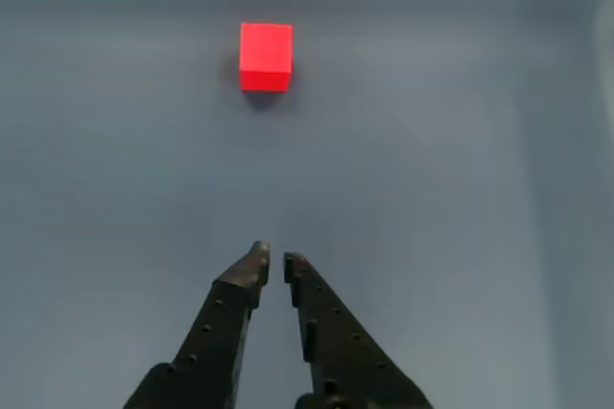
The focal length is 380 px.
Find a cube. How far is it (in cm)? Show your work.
Location: (264, 55)
Edge pixels: (266, 22), (266, 92)
Size in pixels = 92 - 22 = 70 px
True size ≈ 4.0 cm
Depth = focal length * true size / size in pixels = 380 * 4.0 / 70 = 21.7 cm
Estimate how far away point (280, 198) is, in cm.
23.4
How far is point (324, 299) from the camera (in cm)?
11.0
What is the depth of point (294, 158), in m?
0.239
